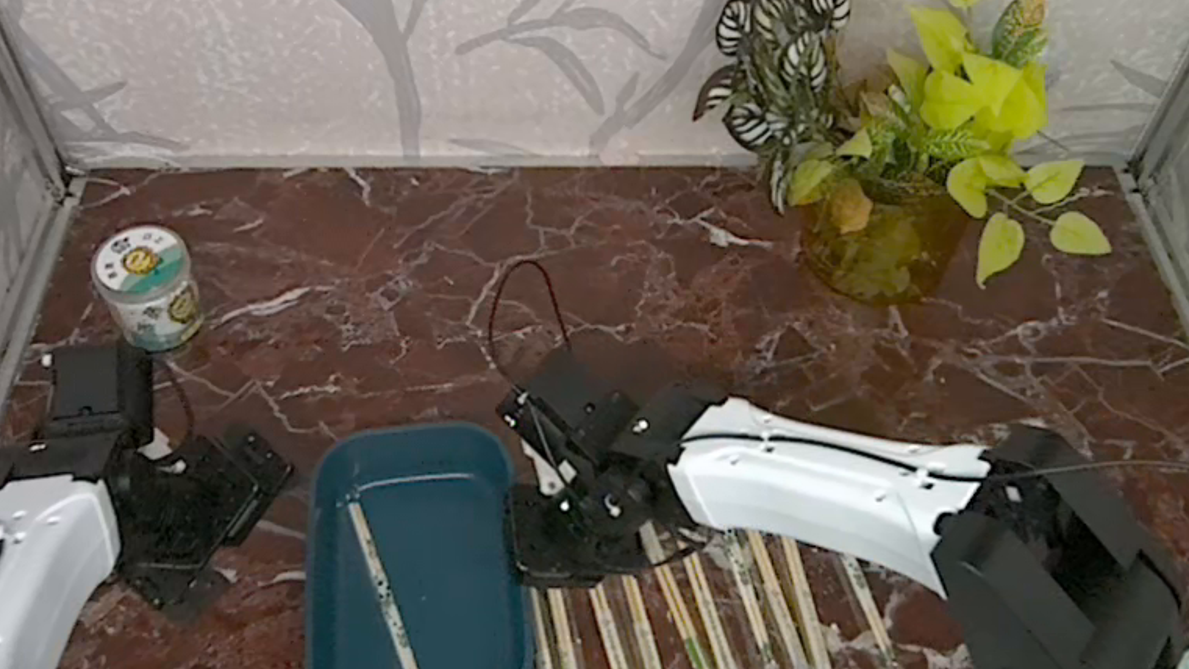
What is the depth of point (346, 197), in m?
1.203
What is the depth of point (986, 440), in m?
1.023
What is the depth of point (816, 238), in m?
1.132
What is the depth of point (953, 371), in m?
1.072
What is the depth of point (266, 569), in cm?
94.3
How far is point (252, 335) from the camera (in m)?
1.090
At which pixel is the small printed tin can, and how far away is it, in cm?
(144, 272), 103.5 cm
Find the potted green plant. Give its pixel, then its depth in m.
(878, 177), 0.988 m
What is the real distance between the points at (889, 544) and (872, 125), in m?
0.480
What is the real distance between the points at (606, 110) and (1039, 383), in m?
0.504
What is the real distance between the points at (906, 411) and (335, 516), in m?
0.514
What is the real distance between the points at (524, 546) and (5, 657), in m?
0.389
